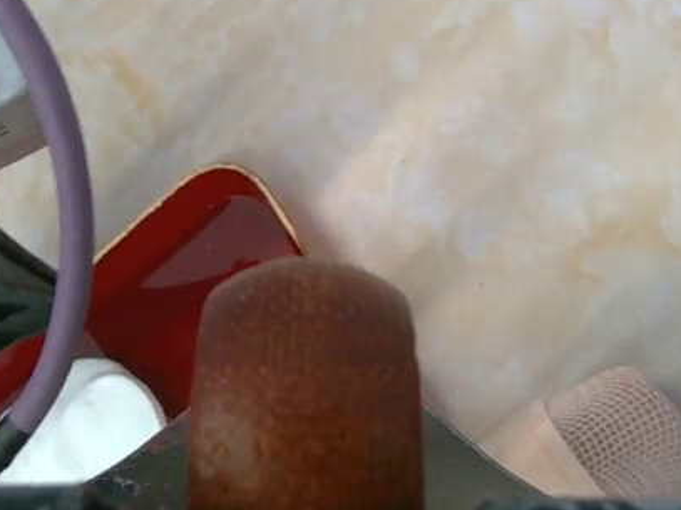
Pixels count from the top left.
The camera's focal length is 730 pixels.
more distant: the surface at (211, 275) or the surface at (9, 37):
surface at (211, 275)
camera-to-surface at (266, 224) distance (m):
0.306
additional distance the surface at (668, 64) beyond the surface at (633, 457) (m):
0.040
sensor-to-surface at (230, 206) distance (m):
0.315
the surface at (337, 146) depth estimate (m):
0.306
